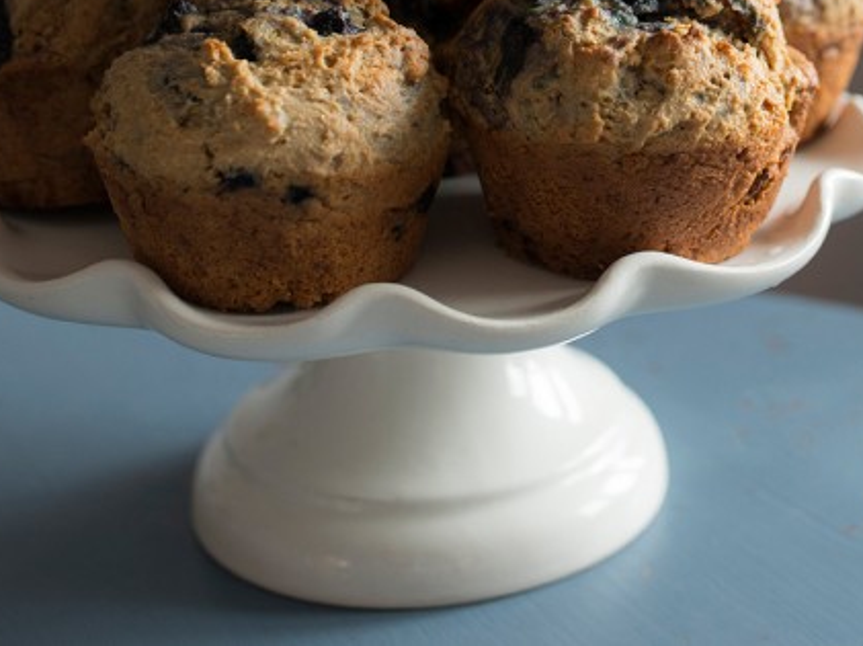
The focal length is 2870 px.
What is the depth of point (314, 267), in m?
0.579
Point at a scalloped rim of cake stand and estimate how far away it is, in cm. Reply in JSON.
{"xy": [431, 290], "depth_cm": 59.1}
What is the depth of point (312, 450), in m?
0.631
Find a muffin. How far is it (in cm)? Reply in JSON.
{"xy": [628, 103], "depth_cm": 58.3}
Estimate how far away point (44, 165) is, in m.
0.612
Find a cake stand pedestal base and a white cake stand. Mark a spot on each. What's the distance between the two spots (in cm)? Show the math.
Cake stand pedestal base: pixel (431, 476), depth ≈ 62.5 cm
White cake stand: pixel (423, 384), depth ≈ 63.5 cm
Difference in the image plane ≈ 1.9 cm
Depth difference = 63.5 − 62.5 = 1.0 cm
Distance = √(difference in the image plane² + depth difference²) = √(1.9² + 1.0²) = 2.1 cm
